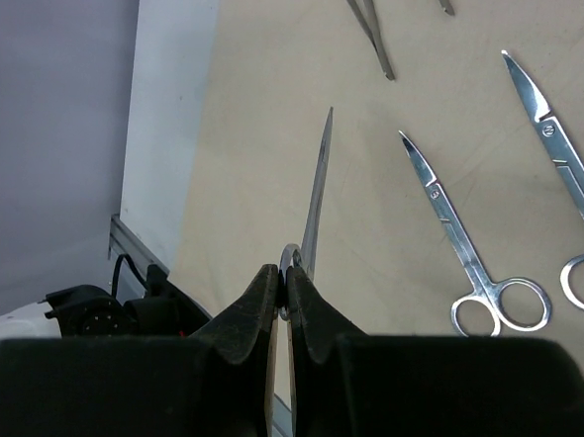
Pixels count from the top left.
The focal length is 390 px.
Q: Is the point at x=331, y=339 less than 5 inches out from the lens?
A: yes
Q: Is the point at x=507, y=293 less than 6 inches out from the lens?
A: no
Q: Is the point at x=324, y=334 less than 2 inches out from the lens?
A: no
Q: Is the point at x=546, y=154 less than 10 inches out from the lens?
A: yes
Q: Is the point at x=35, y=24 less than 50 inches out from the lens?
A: yes
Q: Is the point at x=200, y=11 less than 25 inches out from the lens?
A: yes
